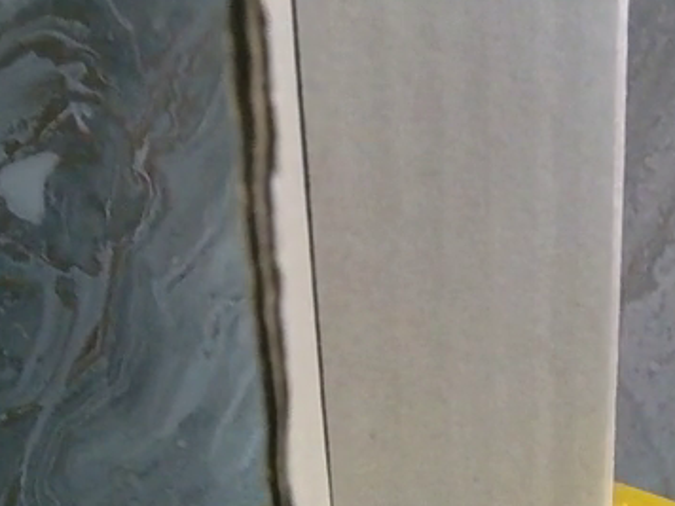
Question: How far into the scene is the spot at column 435, row 302, counting from the camera?
Answer: 6.1 centimeters

Question: How far into the scene is the spot at column 209, row 71, counting from the camera?
Answer: 22.3 centimeters

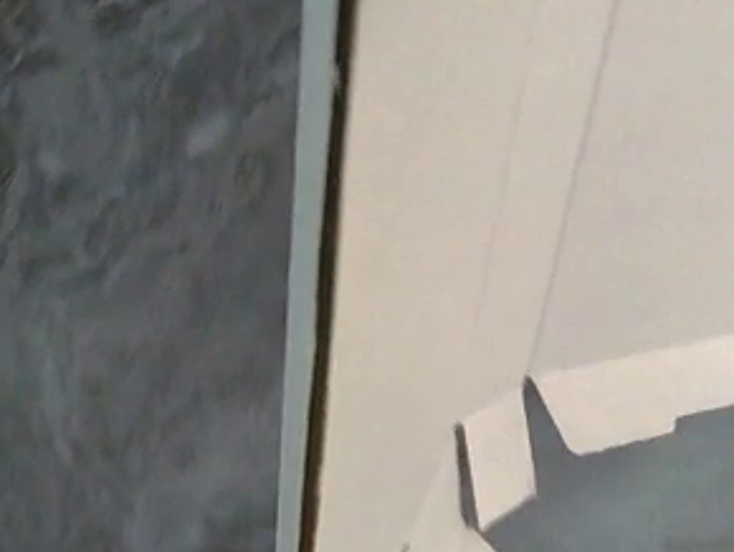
Question: How far into the scene is the spot at column 153, row 234, counting from the camera?
Answer: 49.8 centimeters

Question: How far into the scene is the spot at column 218, row 434, counting from the camera?
Answer: 53.7 centimeters

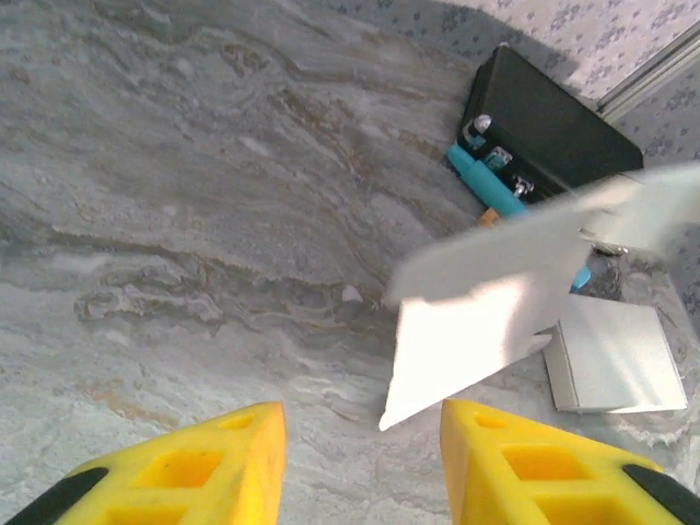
Question: How far into the scene is the spot at column 413, row 438, counting from the camera?
Answer: 38.4 centimeters

Question: How far into the scene is the spot at column 104, row 90, counting from the camera?
Answer: 38.8 centimeters

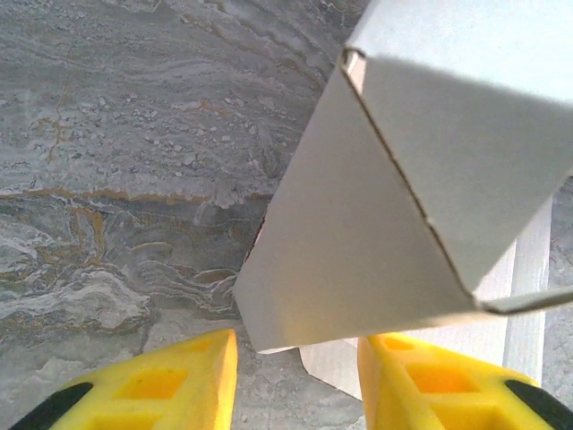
Question: How far into the scene is the spot at column 198, row 345, counting from the camera?
Answer: 8.0 centimeters

Question: How far into the scene is the spot at column 200, row 382, counting from the camera?
Answer: 6.4 centimeters

